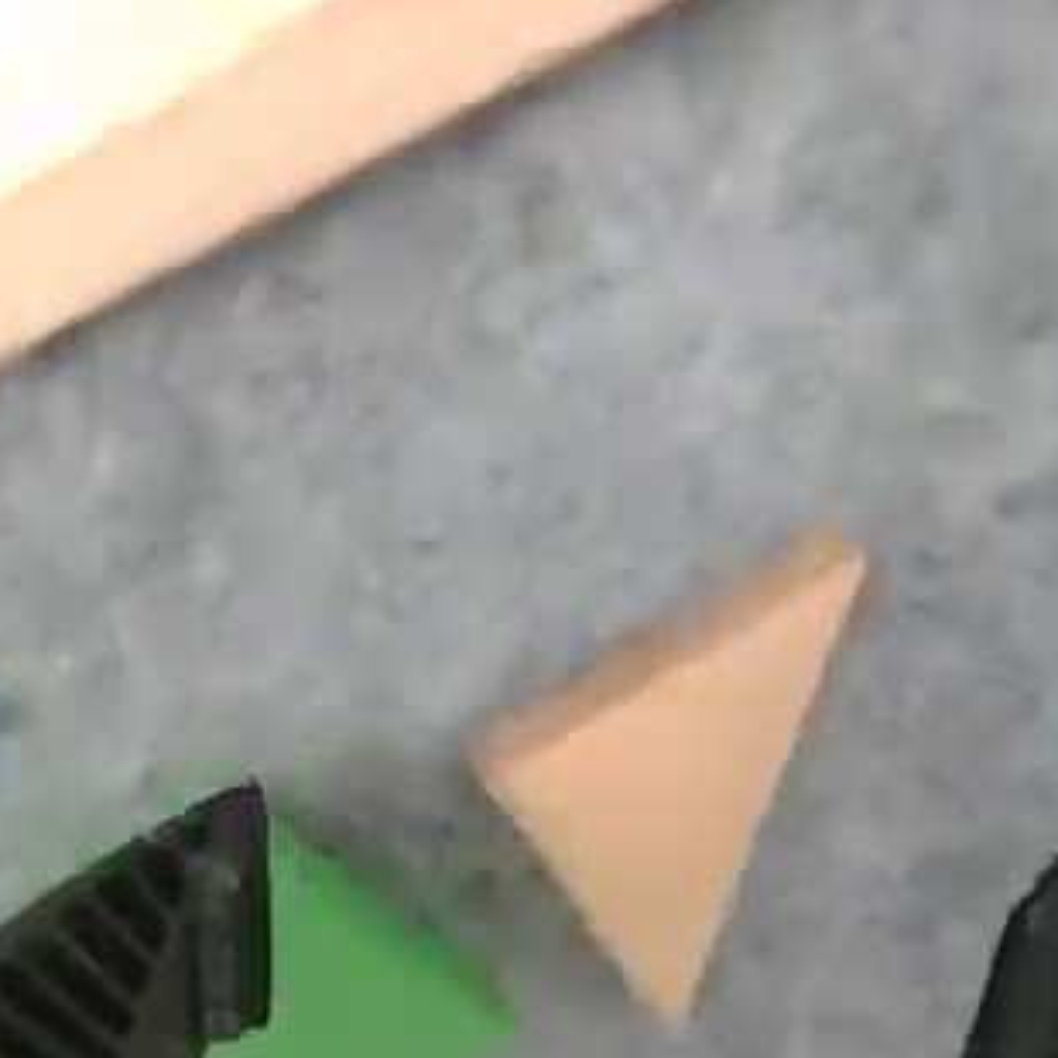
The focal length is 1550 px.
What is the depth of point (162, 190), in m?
0.108
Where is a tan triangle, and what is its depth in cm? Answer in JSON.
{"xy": [672, 751], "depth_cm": 13.7}
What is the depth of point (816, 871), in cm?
15.1
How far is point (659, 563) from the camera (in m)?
0.135
